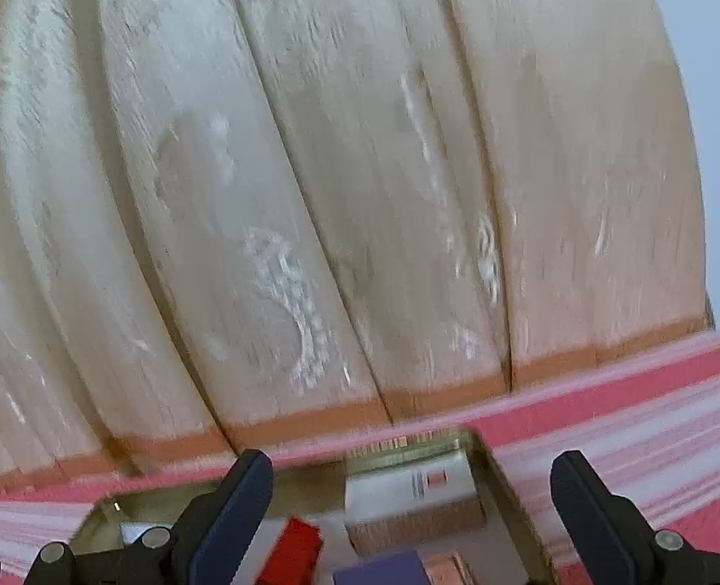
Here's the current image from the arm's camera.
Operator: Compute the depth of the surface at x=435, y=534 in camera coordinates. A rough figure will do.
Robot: 19 centimetres, roughly.
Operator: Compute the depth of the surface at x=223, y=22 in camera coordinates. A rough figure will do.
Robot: 26 centimetres, roughly.
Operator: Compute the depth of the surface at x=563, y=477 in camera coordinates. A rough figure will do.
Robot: 9 centimetres, roughly.
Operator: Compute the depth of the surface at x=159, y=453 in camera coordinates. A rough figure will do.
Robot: 36 centimetres, roughly.
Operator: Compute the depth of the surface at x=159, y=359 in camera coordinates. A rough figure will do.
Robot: 33 centimetres, roughly.
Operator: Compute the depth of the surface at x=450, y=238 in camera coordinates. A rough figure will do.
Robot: 31 centimetres, roughly.
